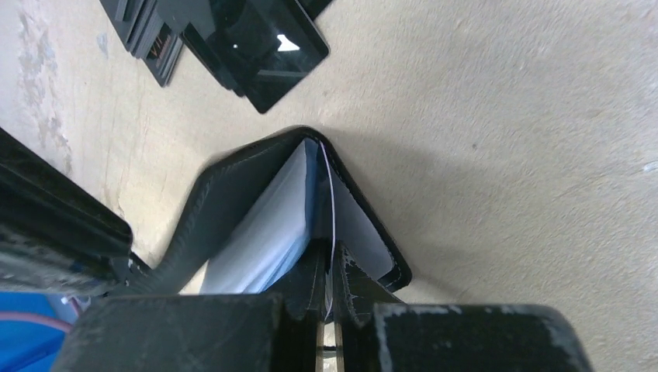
camera proximity the spot at pixel (637, 153) vs the spot at pixel (282, 156): the spot at pixel (637, 153)
farther one between the spot at pixel (75, 59) and the spot at pixel (39, 101): the spot at pixel (39, 101)
distance camera to the spot at pixel (483, 75): 4.5 inches
